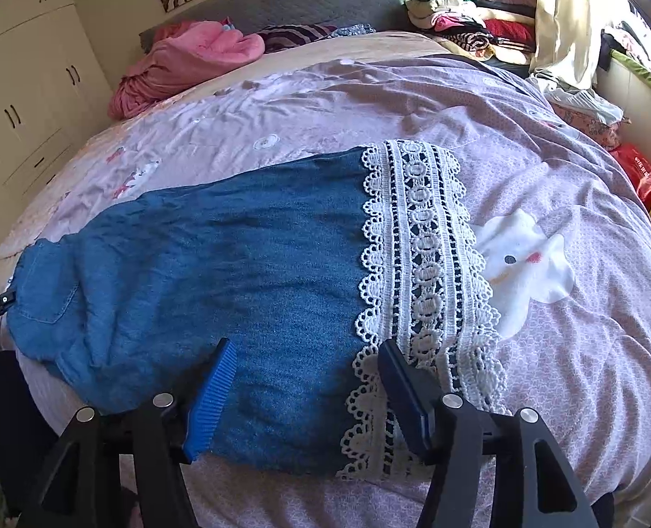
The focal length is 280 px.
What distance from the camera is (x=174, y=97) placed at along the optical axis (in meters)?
0.98

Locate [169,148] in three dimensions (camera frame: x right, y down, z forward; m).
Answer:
(-0.252, -0.194, 0.386)

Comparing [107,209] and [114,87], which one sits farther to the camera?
[114,87]

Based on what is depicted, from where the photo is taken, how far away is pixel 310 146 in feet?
0.93

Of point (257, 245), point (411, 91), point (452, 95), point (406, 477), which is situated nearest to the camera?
point (406, 477)

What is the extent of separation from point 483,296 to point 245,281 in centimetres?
12.6

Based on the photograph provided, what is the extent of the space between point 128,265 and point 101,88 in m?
3.17

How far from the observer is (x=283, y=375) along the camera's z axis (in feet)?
0.39

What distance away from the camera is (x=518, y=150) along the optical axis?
0.711 feet

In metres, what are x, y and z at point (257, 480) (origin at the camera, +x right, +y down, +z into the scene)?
(-0.032, 0.107, 0.106)

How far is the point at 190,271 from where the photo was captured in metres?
0.17

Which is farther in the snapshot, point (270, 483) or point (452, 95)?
point (452, 95)

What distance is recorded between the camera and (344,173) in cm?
18.5

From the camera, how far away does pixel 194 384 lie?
79 millimetres

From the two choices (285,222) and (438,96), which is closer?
(285,222)

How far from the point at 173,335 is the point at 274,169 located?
0.14 m

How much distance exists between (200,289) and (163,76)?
149.3 cm

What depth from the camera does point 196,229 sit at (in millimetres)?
189

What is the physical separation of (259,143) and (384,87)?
0.19 meters

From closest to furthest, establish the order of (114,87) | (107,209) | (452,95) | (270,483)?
(270,483) < (107,209) < (452,95) < (114,87)

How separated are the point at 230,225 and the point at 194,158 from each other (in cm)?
21.7

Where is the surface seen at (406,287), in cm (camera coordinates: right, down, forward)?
(4.0, 1.1, 13.4)

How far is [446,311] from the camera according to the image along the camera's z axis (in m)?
0.12
